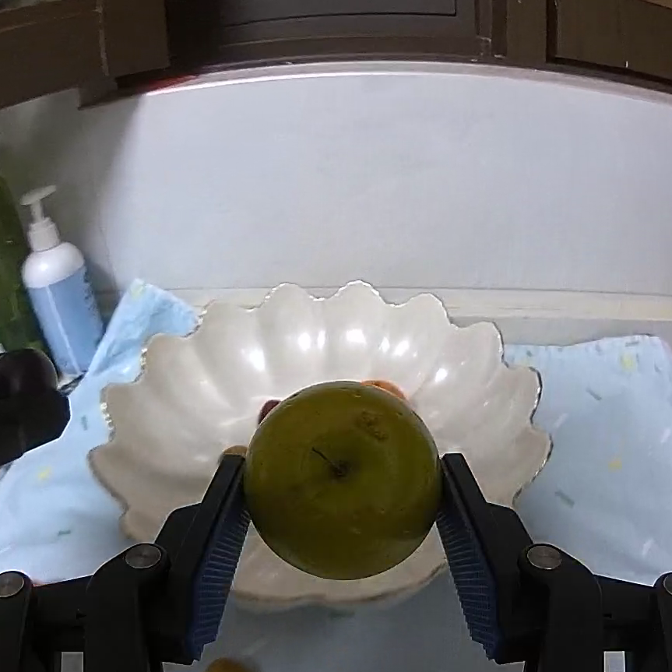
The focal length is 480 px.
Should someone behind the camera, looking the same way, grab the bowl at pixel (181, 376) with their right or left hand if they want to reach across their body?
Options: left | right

right

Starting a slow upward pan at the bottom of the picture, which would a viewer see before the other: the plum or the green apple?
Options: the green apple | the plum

the green apple

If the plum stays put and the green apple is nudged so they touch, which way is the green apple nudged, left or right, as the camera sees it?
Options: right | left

left

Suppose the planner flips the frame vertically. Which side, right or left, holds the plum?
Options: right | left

left

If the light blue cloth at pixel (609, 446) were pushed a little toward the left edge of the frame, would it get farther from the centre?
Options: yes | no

no

